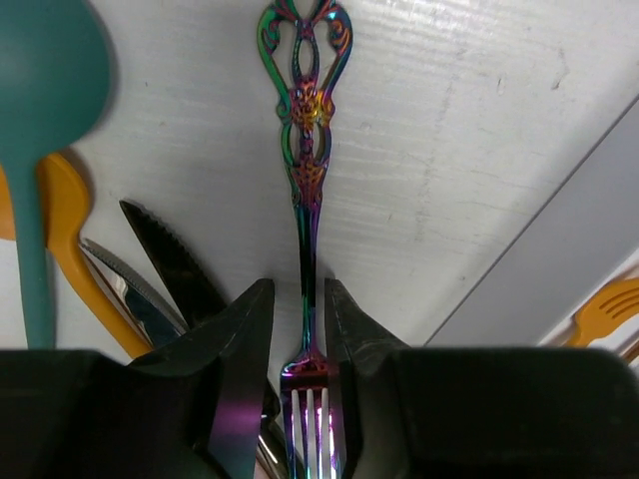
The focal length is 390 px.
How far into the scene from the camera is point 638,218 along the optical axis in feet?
0.457

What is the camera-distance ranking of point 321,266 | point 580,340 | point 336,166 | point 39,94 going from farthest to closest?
point 580,340 → point 321,266 → point 336,166 → point 39,94

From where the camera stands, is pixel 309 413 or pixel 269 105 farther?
pixel 309 413

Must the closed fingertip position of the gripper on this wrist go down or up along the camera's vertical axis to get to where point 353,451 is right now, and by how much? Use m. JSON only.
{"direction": "down", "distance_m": 0.018}

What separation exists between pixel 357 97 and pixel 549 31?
0.056m

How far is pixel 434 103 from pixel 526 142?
35 millimetres

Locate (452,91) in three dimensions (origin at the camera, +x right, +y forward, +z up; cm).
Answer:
(4.2, 11.6, 4.5)

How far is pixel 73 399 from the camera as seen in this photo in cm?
3.4

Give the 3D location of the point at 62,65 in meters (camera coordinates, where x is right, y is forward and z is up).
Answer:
(-0.062, 0.096, 0.044)

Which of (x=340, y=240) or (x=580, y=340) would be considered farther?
(x=580, y=340)

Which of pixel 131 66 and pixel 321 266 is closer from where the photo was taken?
pixel 131 66

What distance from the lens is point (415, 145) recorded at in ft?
0.406

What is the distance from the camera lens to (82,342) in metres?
0.159

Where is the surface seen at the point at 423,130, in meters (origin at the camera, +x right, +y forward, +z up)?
(0.035, 0.121, 0.035)

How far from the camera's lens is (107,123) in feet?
0.377

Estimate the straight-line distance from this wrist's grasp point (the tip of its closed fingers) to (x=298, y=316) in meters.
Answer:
0.016

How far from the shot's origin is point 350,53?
10.9 centimetres

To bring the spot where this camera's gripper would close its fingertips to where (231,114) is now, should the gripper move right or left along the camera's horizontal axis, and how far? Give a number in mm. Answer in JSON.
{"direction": "left", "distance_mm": 19}

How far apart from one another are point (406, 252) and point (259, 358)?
0.066 m

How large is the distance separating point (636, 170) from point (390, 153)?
83 millimetres

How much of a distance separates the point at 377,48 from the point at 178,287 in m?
0.104

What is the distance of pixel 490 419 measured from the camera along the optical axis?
3.0cm

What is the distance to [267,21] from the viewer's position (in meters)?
0.103

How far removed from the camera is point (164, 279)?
0.463 feet

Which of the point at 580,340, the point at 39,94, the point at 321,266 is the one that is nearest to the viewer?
the point at 39,94

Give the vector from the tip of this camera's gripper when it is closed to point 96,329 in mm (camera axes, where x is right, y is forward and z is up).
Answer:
(-81, 6, -18)
